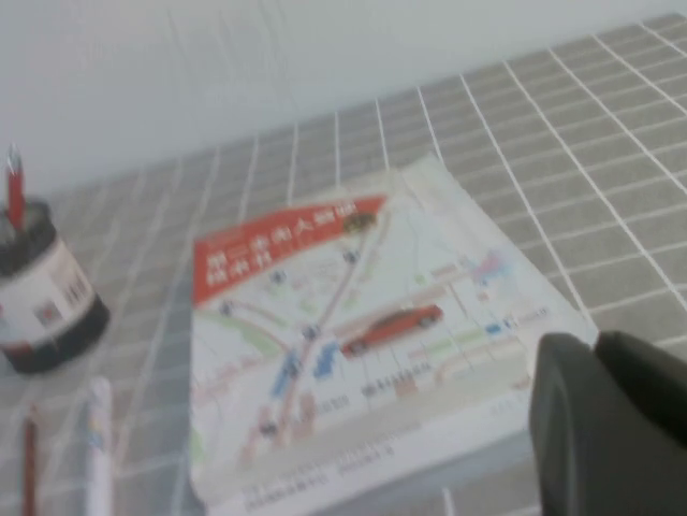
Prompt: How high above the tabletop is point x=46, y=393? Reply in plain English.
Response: Its height is 0.0 cm.

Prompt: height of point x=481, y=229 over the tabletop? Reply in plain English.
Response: It's 2.2 cm up.

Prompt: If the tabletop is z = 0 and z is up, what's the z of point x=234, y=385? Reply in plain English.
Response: Its height is 3.5 cm.

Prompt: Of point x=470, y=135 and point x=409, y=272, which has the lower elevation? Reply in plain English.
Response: Point x=470, y=135 is lower.

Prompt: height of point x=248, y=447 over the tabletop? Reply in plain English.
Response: Its height is 3.5 cm.

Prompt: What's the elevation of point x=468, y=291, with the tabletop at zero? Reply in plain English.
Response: It's 3.7 cm up.

